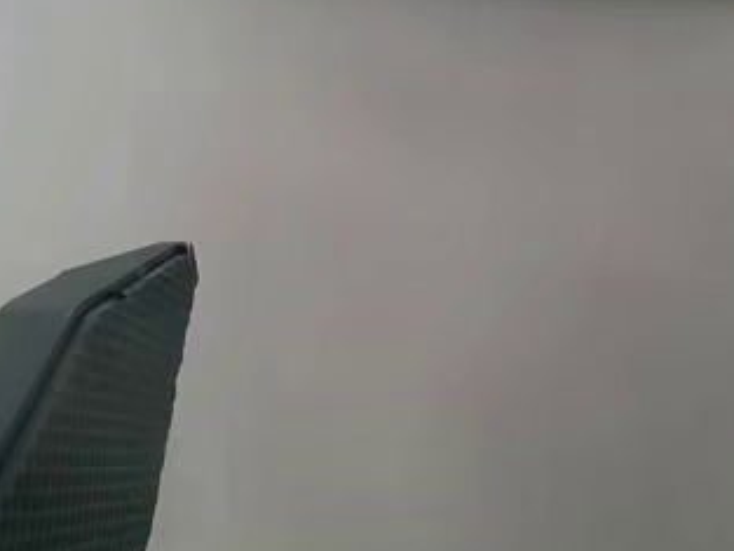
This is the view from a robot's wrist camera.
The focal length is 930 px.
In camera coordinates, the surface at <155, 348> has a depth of 91 millimeters.
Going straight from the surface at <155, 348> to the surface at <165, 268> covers 8 millimeters.
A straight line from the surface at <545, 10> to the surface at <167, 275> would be 93 millimeters long.
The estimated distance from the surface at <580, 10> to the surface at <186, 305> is 92 millimeters.
